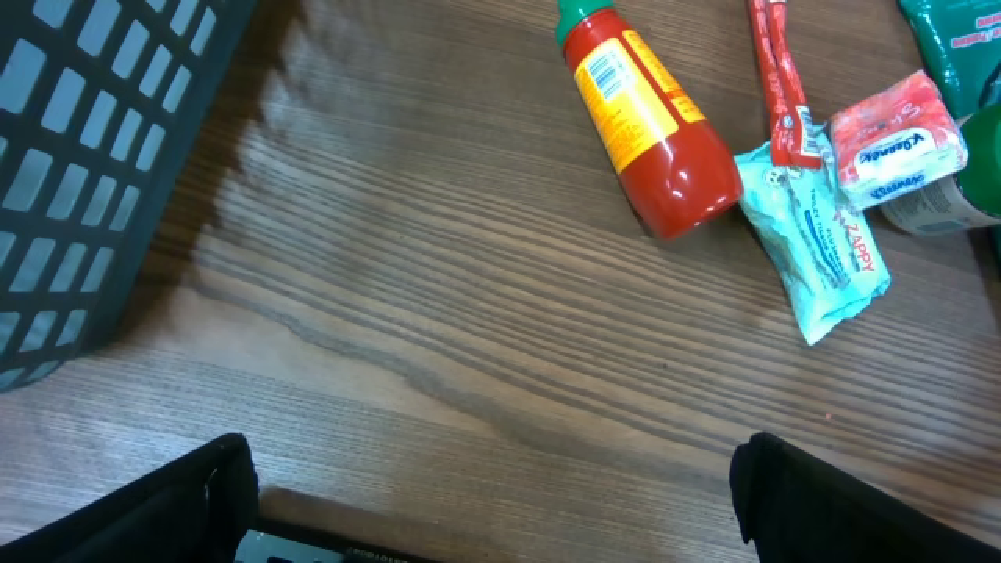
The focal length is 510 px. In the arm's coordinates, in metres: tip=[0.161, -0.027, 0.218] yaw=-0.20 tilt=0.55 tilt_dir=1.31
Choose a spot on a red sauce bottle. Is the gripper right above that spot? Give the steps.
Red sauce bottle: at (673, 158)
Spot straight below the gripper: (485, 367)
Gap right in the image ≈ 0.103 m
Gap up in the image ≈ 0.121 m
Image right, in the arm's axes = (cos(yaw), sin(yaw)) = (cos(-0.20), sin(-0.20)) = (0.980, -0.199)
Image up, in the arm's axes = (-sin(yaw), cos(yaw)) = (0.199, 0.980)
Move = gap right * image right + gap up * image up = 0.103 * (0.980, -0.199) + 0.121 * (0.199, 0.980) = (0.125, 0.098) m
New position = tip + move = (0.161, -0.027) + (0.125, 0.098) = (0.286, 0.071) m
Length of the move = sqrt(0.125^2 + 0.098^2) = 0.159 m
Lined up (within 0.02 m)? 0.159 >= 0.02, so no
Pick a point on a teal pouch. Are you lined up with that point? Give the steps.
Teal pouch: at (957, 24)
Spot straight below the gripper: (485, 367)
Gap right in the image ≈ 0.317 m
Gap up in the image ≈ 0.234 m
Image right, in the arm's axes = (cos(yaw), sin(yaw)) = (cos(-0.20), sin(-0.20)) = (0.980, -0.199)
Image up, in the arm's axes = (-sin(yaw), cos(yaw)) = (0.199, 0.980)
Move = gap right * image right + gap up * image up = 0.317 * (0.980, -0.199) + 0.234 * (0.199, 0.980) = (0.357, 0.166) m
New position = tip + move = (0.161, -0.027) + (0.357, 0.166) = (0.518, 0.139) m
Length of the move = sqrt(0.357^2 + 0.166^2) = 0.394 m
Lined up (within 0.02 m)? 0.394 >= 0.02, so no
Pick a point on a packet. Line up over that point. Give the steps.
Packet: at (815, 233)
Spot straight below the gripper: (485, 367)
Gap right in the image ≈ 0.203 m
Gap up in the image ≈ 0.086 m
Image right, in the arm's axes = (cos(yaw), sin(yaw)) = (cos(-0.20), sin(-0.20)) = (0.980, -0.199)
Image up, in the arm's axes = (-sin(yaw), cos(yaw)) = (0.199, 0.980)
Move = gap right * image right + gap up * image up = 0.203 * (0.980, -0.199) + 0.086 * (0.199, 0.980) = (0.216, 0.044) m
New position = tip + move = (0.161, -0.027) + (0.216, 0.044) = (0.377, 0.017) m
Length of the move = sqrt(0.216^2 + 0.044^2) = 0.220 m
Lined up before moving (within 0.02 m)? 0.220 >= 0.02, so no
